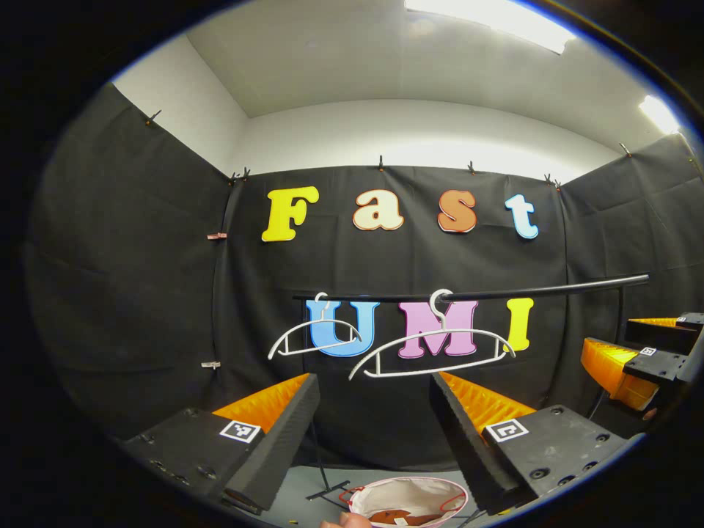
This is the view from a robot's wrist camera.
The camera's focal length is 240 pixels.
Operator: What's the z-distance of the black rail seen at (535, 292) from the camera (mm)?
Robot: Somewhere near 327 millimeters.
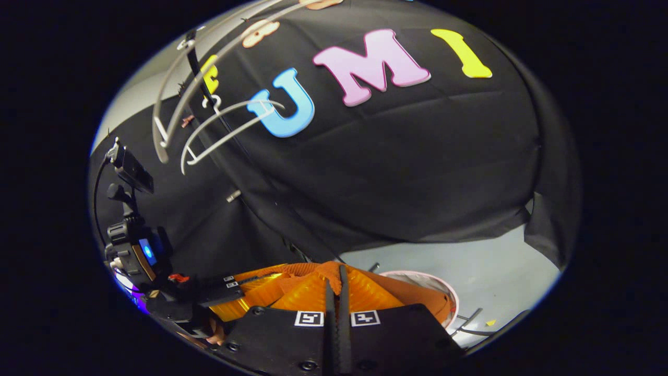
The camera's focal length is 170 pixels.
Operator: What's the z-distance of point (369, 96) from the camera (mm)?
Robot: Somewhere near 482 millimeters.
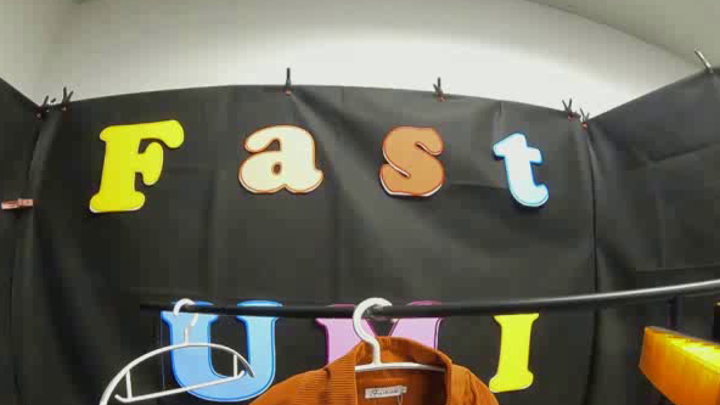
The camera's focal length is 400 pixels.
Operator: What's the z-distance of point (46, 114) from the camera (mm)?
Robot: Somewhere near 1089 millimeters.
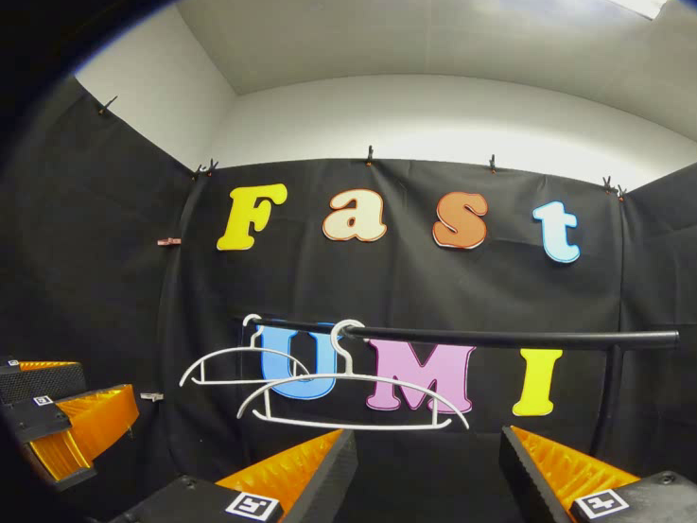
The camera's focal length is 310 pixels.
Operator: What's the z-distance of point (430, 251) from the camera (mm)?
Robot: Somewhere near 1029 millimeters.
